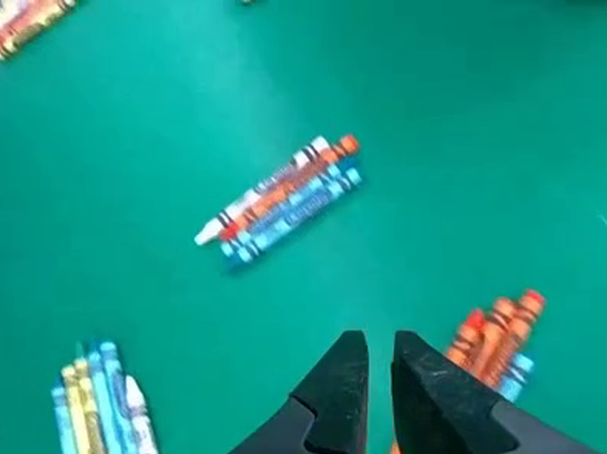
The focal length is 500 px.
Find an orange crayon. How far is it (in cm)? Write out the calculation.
Location: (345, 149)
Edge pixels: (219, 236), (356, 140)
Size in the image = √((356 - 219)² + (236 - 140)²) = 167 px
Physical size ≈ 9.2 cm
Distance from the camera = focal length · physical size / size in the image = 500 · 9.2 / 167 = 27.5 cm
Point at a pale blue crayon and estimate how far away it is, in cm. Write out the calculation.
Location: (331, 190)
Edge pixels: (227, 262), (356, 168)
Size in the image = √((356 - 227)² + (262 - 168)²) = 160 px
Physical size ≈ 8.6 cm
Distance from the camera = focal length · physical size / size in the image = 500 · 8.6 / 160 = 26.9 cm
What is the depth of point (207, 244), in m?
0.29
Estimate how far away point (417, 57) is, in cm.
28.2
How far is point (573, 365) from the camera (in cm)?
21.3
